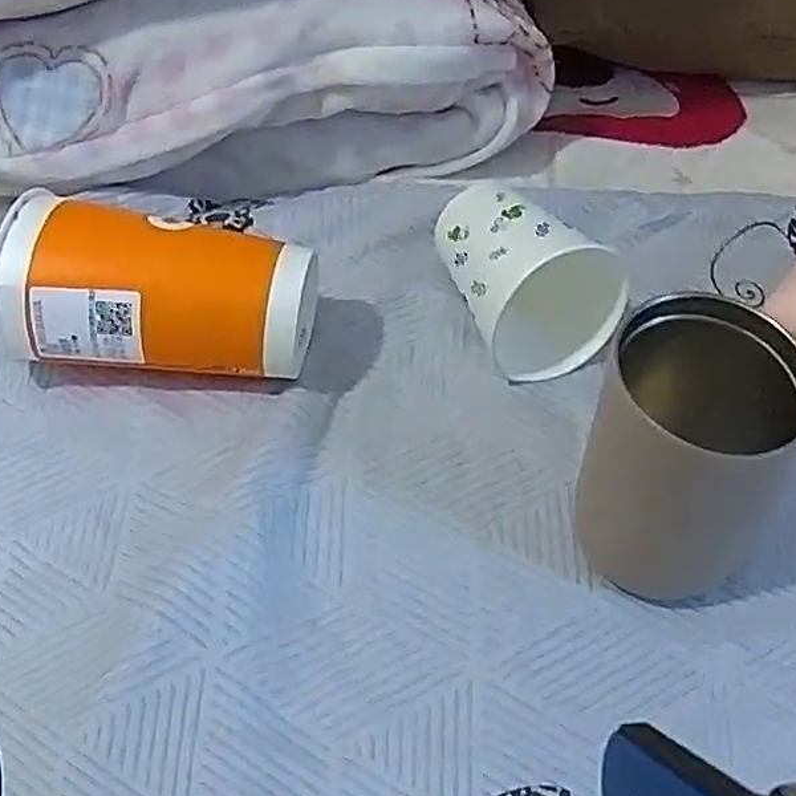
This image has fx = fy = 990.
Q: Which side of the light blue cloth at pixel (280, 614) is the grey metal cup at pixel (691, 462) on in the image, left or right?
A: Right.
Q: Take the light blue cloth at pixel (280, 614) as the reference point: in the frame, is the grey metal cup at pixel (691, 462) up or down from it?
A: Up.
Q: Horizontal direction for moving the grey metal cup at pixel (691, 462) to the white paper cup at pixel (526, 299)? (left/right)
A: Left.
Q: To be horizontally centred in the wrist-camera photo, does the orange cup at pixel (154, 305) need to move right or left?
A: Right.
Q: The orange cup at pixel (154, 305) stays where it is. Does the light blue cloth at pixel (280, 614) need to move up or down in the image to get there?
A: Up.
